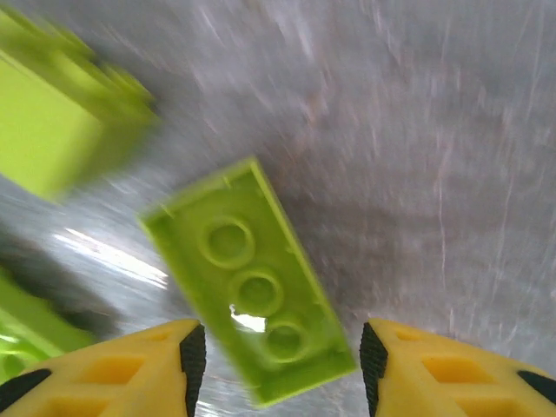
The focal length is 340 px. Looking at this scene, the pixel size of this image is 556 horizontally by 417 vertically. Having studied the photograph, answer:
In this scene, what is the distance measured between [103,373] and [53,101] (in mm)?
54

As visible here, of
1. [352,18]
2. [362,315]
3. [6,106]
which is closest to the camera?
[6,106]

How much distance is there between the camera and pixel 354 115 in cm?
8.9

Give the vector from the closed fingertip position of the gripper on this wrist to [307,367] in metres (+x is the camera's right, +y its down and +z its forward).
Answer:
(0.007, 0.011, 0.003)

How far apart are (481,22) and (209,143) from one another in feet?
0.246

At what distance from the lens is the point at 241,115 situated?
89 mm

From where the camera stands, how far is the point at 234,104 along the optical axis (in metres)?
0.088

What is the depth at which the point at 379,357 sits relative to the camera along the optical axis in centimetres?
7.9

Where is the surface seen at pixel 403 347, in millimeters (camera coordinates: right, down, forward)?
(26, 30, 72)

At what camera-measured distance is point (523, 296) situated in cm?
10.3

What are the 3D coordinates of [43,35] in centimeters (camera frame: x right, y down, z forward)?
(-4.6, -3.3, 6.5)

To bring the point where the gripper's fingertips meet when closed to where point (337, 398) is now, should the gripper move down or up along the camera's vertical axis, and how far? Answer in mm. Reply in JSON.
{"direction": "down", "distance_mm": 29}

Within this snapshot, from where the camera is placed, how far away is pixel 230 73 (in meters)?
0.086

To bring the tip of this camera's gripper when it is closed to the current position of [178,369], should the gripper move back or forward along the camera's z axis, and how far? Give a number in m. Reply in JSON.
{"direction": "back", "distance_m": 0.020}

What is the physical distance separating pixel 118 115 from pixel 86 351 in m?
0.049

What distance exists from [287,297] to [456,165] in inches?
2.30

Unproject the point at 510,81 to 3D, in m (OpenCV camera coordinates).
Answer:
(0.059, -0.032, 0.087)

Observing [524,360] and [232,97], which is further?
[524,360]

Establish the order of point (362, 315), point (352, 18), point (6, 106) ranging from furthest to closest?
point (362, 315) > point (352, 18) > point (6, 106)

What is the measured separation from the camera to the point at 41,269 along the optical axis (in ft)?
0.331

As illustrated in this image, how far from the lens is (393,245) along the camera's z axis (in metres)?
0.099

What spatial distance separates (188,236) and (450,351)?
0.217 ft

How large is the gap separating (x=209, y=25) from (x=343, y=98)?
38 millimetres

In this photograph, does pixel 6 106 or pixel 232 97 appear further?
pixel 232 97

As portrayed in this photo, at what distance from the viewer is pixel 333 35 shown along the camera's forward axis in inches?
3.31

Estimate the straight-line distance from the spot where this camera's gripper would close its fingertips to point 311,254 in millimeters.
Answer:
23

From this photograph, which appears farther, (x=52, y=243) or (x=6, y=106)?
(x=52, y=243)
